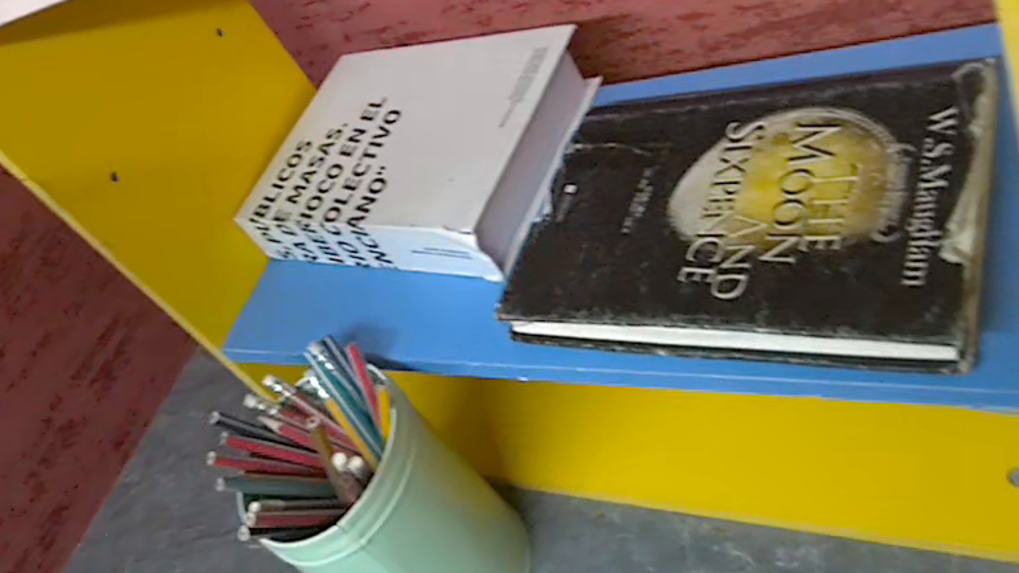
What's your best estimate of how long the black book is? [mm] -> around 218 mm
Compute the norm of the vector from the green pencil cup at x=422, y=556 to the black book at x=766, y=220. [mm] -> approx 245 mm
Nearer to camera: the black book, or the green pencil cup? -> The black book is closer to the camera.
